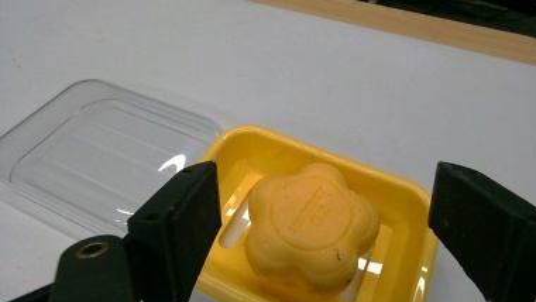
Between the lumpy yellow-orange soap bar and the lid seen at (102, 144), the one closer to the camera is the lumpy yellow-orange soap bar.
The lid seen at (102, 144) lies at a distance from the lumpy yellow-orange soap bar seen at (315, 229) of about 18 cm.
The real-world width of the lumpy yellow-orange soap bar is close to 6 cm.
